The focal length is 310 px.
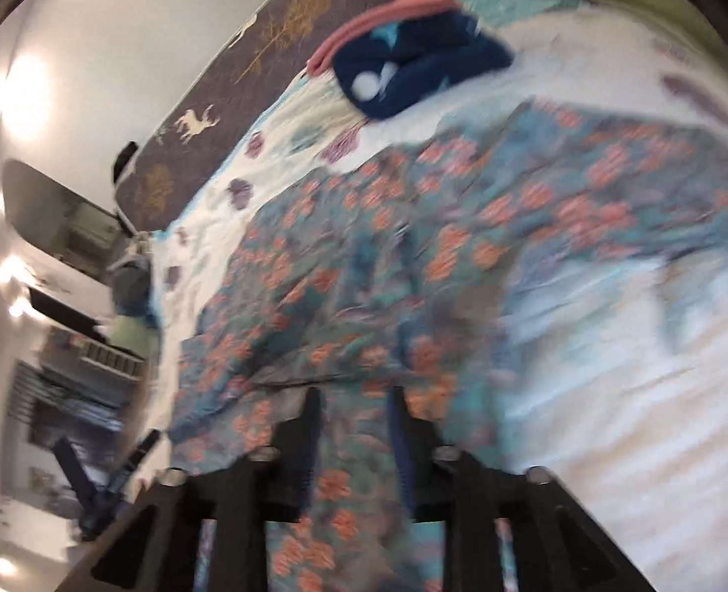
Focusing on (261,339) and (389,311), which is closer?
(389,311)

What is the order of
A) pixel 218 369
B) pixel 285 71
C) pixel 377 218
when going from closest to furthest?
1. pixel 377 218
2. pixel 218 369
3. pixel 285 71

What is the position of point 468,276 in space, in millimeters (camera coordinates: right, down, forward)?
(50, -10, 143)

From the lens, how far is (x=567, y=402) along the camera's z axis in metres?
0.096

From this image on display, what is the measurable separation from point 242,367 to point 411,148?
22.9 centimetres

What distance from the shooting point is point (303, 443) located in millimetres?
85

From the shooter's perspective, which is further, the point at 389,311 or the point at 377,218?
the point at 377,218

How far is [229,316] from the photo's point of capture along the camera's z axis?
345mm

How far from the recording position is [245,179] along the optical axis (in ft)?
2.487

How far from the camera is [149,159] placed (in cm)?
106.8

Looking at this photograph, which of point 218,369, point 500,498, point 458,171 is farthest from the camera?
point 218,369

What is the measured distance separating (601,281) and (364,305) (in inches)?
5.28

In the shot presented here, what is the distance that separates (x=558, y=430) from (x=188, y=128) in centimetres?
140.8

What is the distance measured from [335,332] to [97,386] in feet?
15.082

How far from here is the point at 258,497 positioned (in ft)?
0.196

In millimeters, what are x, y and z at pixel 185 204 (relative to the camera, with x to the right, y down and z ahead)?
(-732, -393, 1082)

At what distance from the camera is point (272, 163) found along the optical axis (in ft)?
2.288

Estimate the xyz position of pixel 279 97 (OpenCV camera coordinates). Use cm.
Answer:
(-24.6, -60.2, 76.2)

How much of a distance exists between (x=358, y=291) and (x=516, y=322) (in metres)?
0.104

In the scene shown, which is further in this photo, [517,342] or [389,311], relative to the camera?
[389,311]

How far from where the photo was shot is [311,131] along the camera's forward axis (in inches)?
25.46

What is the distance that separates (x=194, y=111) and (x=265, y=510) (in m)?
1.383

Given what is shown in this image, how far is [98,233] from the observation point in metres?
2.670
